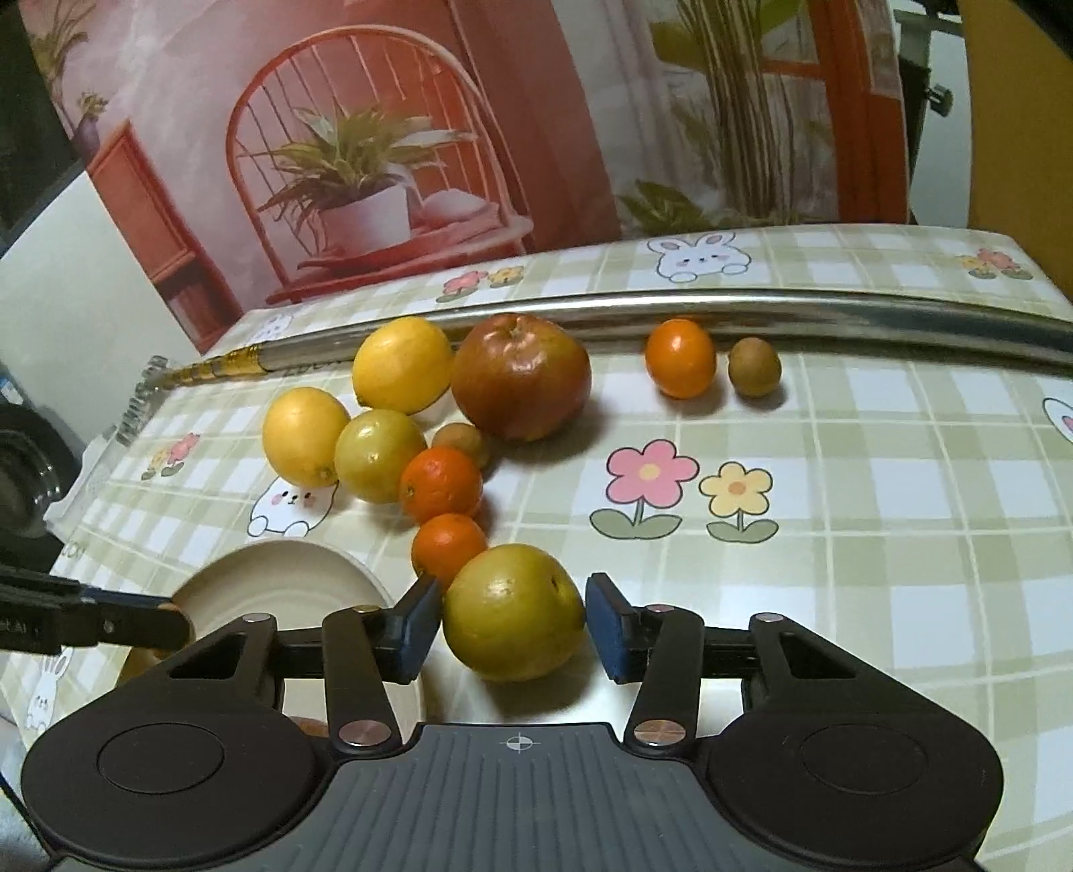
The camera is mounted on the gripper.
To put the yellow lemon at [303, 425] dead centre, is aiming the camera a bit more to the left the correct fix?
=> Yes
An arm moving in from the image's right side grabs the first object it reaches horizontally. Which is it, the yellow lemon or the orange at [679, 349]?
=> The orange
